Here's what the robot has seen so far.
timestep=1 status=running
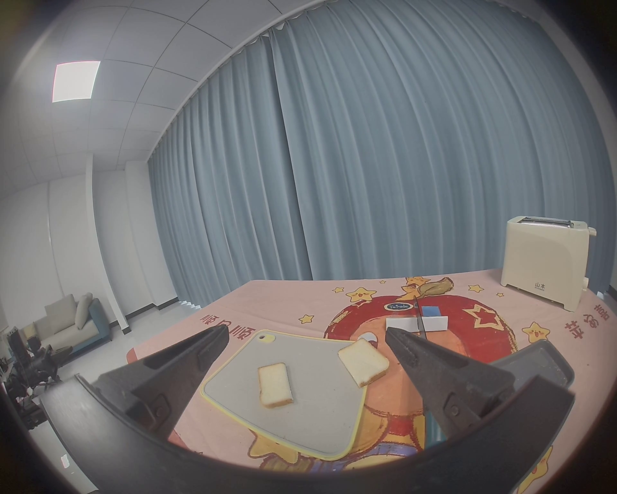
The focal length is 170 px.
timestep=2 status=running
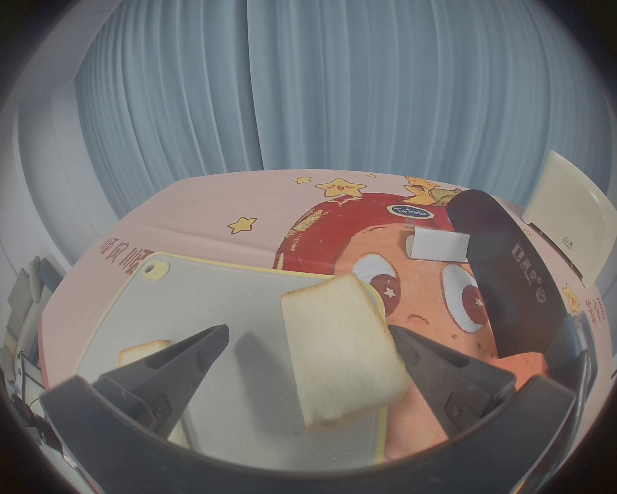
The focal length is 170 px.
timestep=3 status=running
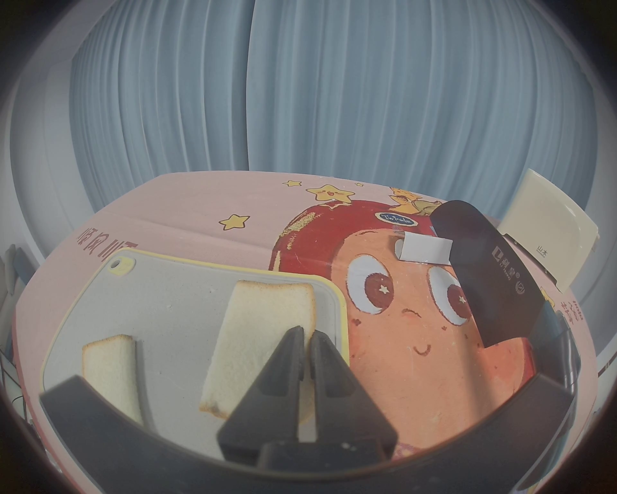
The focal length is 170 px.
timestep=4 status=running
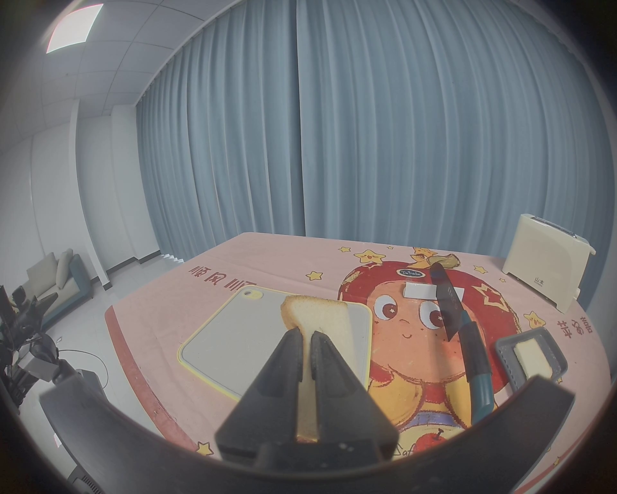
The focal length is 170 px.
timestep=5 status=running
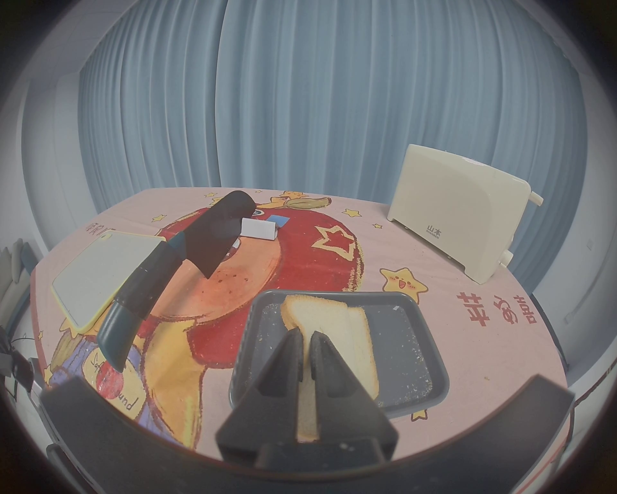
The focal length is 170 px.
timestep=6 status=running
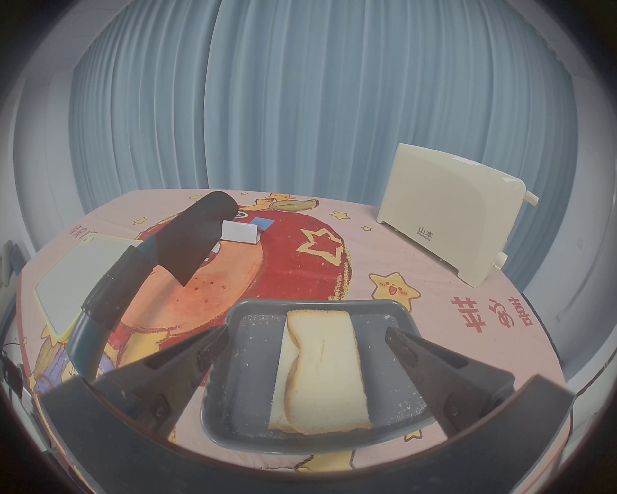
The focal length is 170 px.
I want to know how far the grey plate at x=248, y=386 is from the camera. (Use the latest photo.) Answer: around 84 millimeters
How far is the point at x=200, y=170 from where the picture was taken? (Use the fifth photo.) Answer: around 947 millimeters
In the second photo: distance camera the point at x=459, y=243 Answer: around 123 millimeters
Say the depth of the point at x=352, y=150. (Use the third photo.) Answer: around 724 millimeters
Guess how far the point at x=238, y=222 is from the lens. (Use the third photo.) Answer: around 193 millimeters
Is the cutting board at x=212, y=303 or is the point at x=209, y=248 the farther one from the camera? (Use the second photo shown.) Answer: the point at x=209, y=248
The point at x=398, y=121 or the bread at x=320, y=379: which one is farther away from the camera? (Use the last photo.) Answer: the point at x=398, y=121
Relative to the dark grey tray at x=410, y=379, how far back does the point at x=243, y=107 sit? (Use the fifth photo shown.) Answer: around 627 millimeters
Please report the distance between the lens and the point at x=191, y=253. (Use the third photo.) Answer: around 146 millimeters
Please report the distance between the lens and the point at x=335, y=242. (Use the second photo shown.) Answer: around 165 millimeters
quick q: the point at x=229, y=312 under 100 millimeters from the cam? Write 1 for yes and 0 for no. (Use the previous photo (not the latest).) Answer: 0
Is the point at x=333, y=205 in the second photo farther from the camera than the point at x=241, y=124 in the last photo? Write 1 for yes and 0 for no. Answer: 0
